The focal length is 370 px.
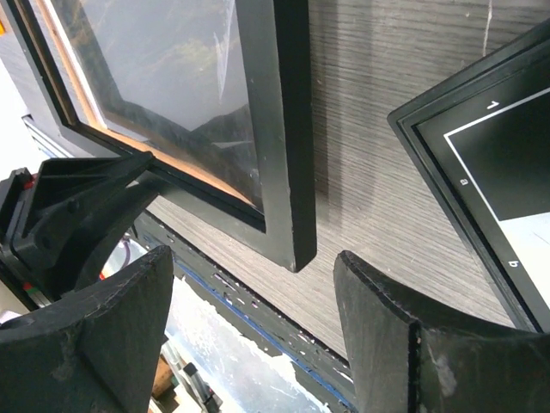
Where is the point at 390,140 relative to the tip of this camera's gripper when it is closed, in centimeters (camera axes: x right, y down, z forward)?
(6.0, -4.9, 1.9)

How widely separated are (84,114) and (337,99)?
0.326 m

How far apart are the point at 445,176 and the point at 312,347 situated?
0.256 m

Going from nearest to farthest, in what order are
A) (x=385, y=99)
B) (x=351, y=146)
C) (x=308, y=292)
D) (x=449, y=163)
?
1. (x=449, y=163)
2. (x=385, y=99)
3. (x=351, y=146)
4. (x=308, y=292)

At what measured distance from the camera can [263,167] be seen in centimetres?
19.1

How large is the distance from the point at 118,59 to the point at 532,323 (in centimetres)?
30.8

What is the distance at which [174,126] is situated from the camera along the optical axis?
276 millimetres

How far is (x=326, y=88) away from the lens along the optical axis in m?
0.177

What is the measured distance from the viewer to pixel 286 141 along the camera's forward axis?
0.556 feet

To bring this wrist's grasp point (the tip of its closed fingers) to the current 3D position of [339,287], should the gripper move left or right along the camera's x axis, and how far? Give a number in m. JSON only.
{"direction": "right", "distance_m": 0.033}

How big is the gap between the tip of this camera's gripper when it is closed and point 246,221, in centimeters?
8.7

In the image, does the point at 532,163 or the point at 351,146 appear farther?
the point at 351,146

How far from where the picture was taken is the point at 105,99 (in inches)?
13.57

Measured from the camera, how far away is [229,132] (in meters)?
0.230

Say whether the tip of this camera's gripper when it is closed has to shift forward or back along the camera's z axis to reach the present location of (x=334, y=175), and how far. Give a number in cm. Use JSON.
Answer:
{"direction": "forward", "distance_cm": 5.6}

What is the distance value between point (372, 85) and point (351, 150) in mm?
36

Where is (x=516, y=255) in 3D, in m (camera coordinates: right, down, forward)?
(0.085, 0.017, 0.133)

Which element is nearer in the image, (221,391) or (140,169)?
(140,169)

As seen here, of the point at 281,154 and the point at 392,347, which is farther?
the point at 281,154

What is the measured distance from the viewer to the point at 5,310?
191 mm

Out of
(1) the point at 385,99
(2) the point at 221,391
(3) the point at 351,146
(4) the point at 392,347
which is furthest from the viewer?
(2) the point at 221,391

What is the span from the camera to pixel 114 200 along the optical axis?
289mm

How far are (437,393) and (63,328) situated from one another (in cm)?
6.9

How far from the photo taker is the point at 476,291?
180 mm

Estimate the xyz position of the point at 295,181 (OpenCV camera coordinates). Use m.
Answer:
(0.010, -0.012, 0.185)

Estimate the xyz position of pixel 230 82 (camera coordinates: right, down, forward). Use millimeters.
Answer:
(-25, -69, 206)

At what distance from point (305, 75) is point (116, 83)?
21.6 cm
